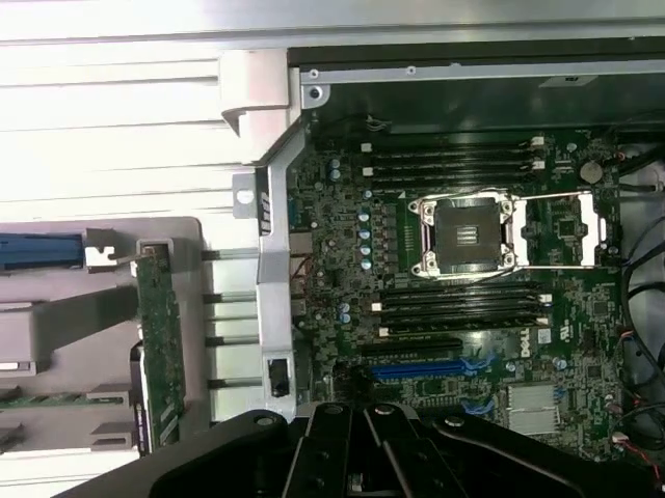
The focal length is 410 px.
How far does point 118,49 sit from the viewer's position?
0.366 metres

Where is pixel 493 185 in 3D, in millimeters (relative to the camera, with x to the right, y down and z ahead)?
(142, -60, 358)

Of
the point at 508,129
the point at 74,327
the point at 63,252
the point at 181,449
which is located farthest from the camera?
the point at 508,129

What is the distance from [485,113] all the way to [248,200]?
0.653 ft

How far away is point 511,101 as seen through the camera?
0.278 meters

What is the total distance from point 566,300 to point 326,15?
337 millimetres

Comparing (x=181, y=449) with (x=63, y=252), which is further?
(x=63, y=252)

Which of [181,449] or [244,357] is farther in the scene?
[244,357]

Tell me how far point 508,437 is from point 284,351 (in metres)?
0.134

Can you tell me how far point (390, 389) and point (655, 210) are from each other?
11.75 inches

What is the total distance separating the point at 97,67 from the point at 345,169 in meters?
0.244

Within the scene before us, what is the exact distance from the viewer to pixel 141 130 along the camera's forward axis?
37.0 centimetres

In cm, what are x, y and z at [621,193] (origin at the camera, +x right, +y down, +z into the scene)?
(27.1, -5.6, 37.8)

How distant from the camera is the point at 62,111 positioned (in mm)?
368

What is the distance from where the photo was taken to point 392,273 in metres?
0.360

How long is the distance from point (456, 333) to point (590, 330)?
0.124 m

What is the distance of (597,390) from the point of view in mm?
370

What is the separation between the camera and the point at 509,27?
36.7cm

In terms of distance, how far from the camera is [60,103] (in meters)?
0.367

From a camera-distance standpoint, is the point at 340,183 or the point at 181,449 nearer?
the point at 181,449

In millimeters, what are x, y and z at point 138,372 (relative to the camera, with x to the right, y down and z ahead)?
(-140, 87, 295)

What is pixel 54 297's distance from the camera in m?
0.366

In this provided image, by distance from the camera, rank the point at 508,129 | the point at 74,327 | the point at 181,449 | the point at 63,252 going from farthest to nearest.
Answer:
the point at 508,129 → the point at 63,252 → the point at 74,327 → the point at 181,449
